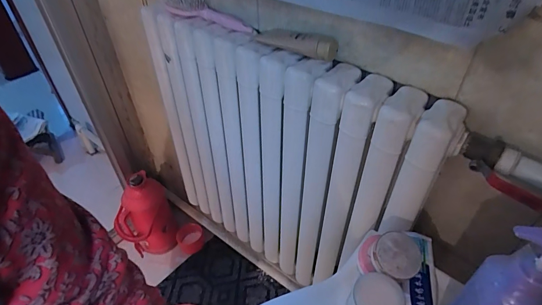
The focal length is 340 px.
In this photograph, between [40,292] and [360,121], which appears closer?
[40,292]

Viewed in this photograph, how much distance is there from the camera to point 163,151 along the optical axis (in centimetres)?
148.2

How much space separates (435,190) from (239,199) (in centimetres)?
56.8

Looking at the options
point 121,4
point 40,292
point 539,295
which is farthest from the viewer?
point 121,4

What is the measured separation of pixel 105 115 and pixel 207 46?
76.9 centimetres

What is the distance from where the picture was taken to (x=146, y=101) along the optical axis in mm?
1313

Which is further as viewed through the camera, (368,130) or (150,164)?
(150,164)

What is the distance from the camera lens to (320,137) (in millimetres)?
645

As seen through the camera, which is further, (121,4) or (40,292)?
(121,4)

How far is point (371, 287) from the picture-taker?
480mm

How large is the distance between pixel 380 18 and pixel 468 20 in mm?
111

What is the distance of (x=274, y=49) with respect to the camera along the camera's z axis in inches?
24.77

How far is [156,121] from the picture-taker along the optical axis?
1.365 meters

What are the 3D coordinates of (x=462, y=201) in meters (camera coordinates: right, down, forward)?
(0.352, 0.091, 0.606)

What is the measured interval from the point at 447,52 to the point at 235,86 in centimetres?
40.6

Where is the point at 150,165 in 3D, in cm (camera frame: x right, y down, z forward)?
(-55.5, 6.0, 158.7)

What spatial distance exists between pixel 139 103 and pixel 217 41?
800 millimetres

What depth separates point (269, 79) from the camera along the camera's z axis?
62.0 centimetres

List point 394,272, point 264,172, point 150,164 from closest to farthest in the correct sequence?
point 394,272
point 264,172
point 150,164

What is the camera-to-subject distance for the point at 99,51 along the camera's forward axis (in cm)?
118.4

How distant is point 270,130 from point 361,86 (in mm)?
255

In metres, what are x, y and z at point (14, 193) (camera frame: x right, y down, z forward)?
(-0.162, 0.026, 0.222)

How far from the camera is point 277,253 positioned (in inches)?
40.76
